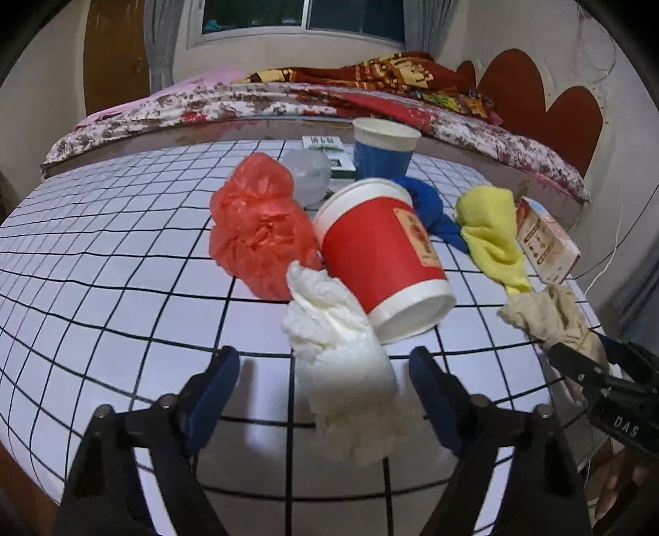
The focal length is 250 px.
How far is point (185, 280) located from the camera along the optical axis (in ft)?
0.533

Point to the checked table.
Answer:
[103, 289]

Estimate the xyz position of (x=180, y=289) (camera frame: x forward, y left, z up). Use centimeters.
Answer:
(15.7, 10.0, -0.6)

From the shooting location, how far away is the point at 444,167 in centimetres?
38.9

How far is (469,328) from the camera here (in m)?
0.152

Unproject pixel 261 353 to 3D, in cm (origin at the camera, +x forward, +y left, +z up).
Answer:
(13.2, 3.4, -4.0)

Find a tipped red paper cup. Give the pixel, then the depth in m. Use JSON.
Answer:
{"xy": [383, 256], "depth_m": 0.119}

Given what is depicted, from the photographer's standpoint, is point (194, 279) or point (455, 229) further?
point (455, 229)

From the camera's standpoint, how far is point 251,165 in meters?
0.153

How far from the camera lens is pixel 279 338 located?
0.459 feet

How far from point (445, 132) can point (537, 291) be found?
420mm

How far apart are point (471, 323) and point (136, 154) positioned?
60.7 cm

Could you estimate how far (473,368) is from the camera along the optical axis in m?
0.130

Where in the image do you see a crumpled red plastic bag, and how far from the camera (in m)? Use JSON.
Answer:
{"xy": [255, 231], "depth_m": 0.140}

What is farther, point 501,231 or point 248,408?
point 501,231

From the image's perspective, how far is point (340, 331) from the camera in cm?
10.0

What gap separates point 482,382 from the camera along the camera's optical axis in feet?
0.404

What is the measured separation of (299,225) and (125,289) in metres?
0.143

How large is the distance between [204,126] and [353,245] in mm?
485

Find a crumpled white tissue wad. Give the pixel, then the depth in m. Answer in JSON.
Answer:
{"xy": [342, 363], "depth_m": 0.096}

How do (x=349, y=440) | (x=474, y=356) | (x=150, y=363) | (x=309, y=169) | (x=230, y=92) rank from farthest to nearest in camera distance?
(x=230, y=92), (x=309, y=169), (x=474, y=356), (x=150, y=363), (x=349, y=440)
